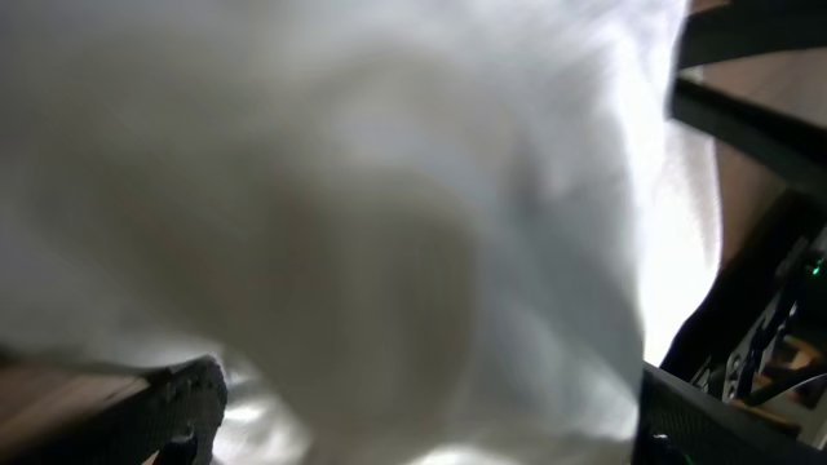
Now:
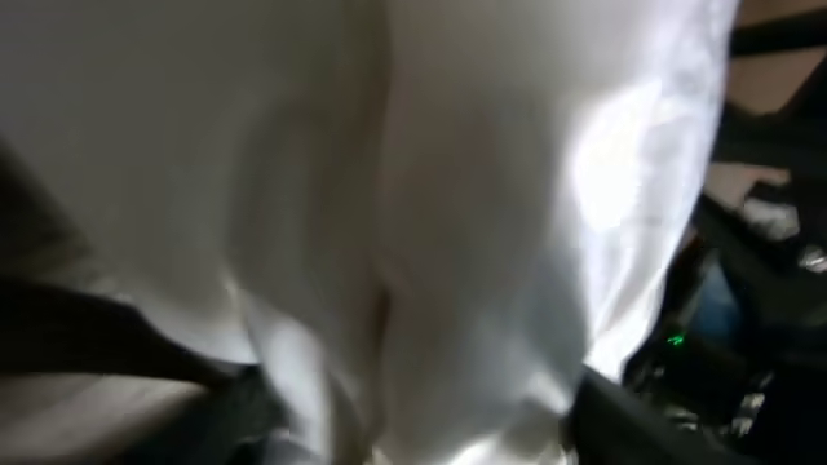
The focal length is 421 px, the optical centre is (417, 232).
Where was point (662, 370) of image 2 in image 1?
[800, 309]
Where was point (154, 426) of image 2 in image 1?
on the gripper
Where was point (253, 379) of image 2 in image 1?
on the gripper
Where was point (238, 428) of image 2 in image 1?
on the gripper
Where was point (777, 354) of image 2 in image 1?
out of view
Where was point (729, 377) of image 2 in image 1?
out of view
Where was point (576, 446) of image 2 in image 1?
on the gripper
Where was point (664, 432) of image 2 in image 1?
on the gripper
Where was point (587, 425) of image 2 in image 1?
on the gripper
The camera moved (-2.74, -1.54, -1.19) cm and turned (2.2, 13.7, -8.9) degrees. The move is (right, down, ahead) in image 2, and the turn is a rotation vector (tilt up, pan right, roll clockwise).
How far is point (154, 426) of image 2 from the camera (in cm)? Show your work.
Same point in image 1: it moves with the camera, so can't triangulate
Depth by eye ≈ 6.3 cm
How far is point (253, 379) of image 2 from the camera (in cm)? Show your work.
Same point in image 1: it moves with the camera, so can't triangulate
Depth by eye ≈ 8.9 cm
